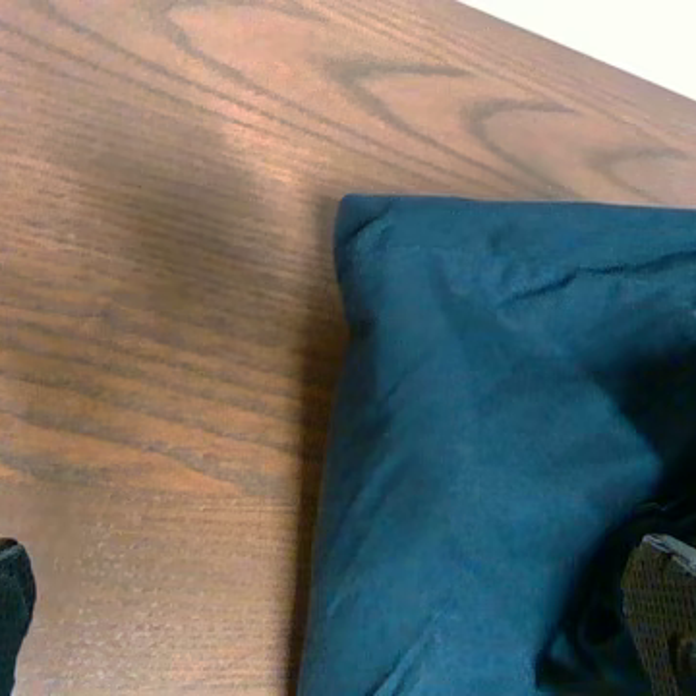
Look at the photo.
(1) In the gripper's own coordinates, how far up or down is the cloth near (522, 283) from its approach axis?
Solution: Down 3.3 cm.
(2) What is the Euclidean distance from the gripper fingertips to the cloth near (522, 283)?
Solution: 23.8 cm.
